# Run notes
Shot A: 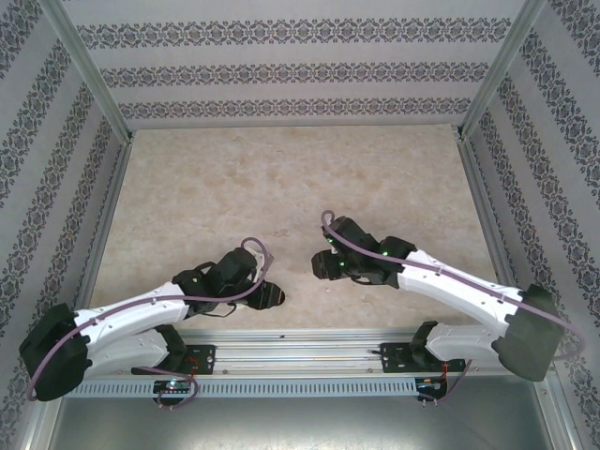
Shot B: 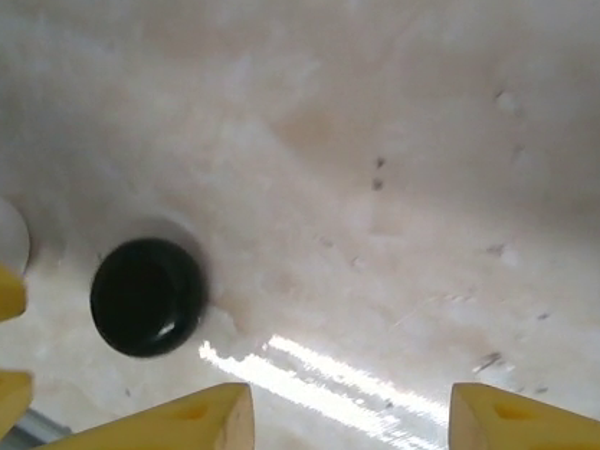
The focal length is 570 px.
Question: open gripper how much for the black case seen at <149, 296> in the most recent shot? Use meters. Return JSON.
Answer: {"answer_m": 0.049}

